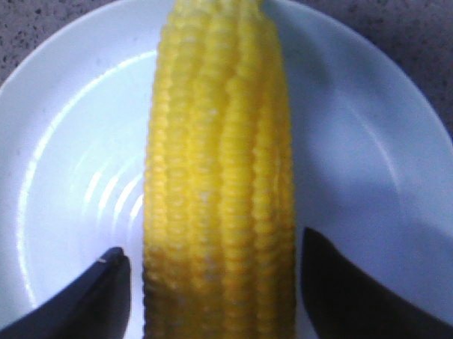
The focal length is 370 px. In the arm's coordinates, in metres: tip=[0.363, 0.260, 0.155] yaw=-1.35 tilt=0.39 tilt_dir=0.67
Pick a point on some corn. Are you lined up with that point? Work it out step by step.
Corn: pixel (219, 246)
Where the gripper would land: (220, 272)
Error right in the image ≈ 0.004 m
Error up in the image ≈ 0.012 m
Image right, in the arm's axes = (cos(yaw), sin(yaw)) = (cos(-1.35), sin(-1.35)) = (0.219, -0.976)
Image up, in the arm's axes = (-sin(yaw), cos(yaw)) = (0.976, 0.219)
Move = error right × image right + error up × image up = 0.004 × (0.219, -0.976) + 0.012 × (0.976, 0.219) = (0.013, -0.001) m
Target = tip + move = (0.363, 0.260) + (0.013, -0.001) = (0.376, 0.259) m
Distance to move = √(0.013² + (-0.001)²) = 0.013 m
Lined up (within 0.02 m)? 0.013 < 0.02, so yes
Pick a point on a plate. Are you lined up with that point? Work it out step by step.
Plate: pixel (59, 141)
Where the gripper would land: (220, 272)
Error right in the image ≈ -0.069 m
Error up in the image ≈ 0.045 m
Image right, in the arm's axes = (cos(yaw), sin(yaw)) = (cos(-1.35), sin(-1.35)) = (0.219, -0.976)
Image up, in the arm's axes = (-sin(yaw), cos(yaw)) = (0.976, 0.219)
Move = error right × image right + error up × image up = -0.069 × (0.219, -0.976) + 0.045 × (0.976, 0.219) = (0.029, 0.077) m
Target = tip + move = (0.363, 0.260) + (0.029, 0.077) = (0.392, 0.337) m
Distance to move = √(0.029² + 0.077²) = 0.082 m
Lined up (within 0.02 m)? 0.082 ≥ 0.02, so no
